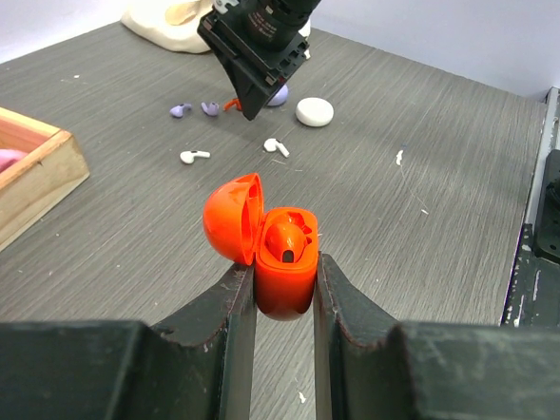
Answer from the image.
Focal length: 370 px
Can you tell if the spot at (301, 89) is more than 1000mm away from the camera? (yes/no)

no

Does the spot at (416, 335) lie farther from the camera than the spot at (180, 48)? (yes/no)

no

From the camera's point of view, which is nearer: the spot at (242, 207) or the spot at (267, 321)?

the spot at (242, 207)

